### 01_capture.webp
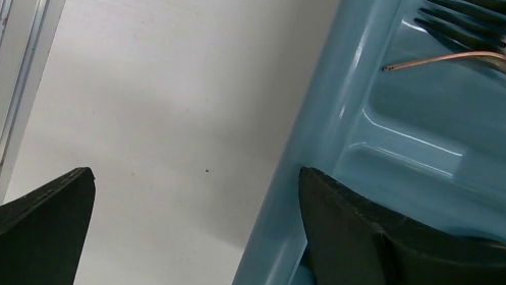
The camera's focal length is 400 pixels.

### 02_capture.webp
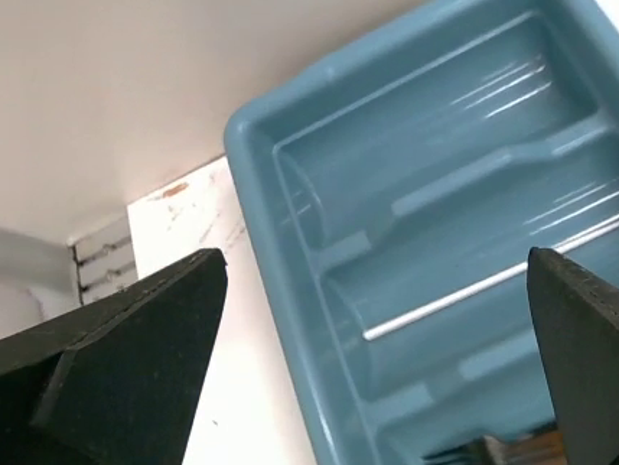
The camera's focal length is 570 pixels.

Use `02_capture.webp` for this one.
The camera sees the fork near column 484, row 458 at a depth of 38.8 cm.
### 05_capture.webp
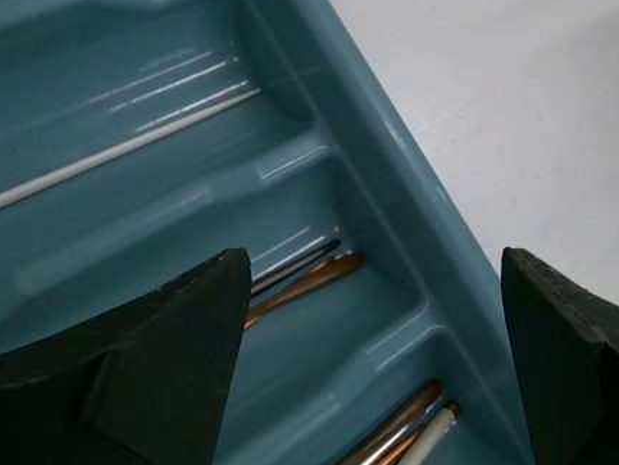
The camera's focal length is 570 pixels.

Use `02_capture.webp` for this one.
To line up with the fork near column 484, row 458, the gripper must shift right.
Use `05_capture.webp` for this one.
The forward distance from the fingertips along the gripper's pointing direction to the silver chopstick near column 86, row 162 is 13.8 cm.
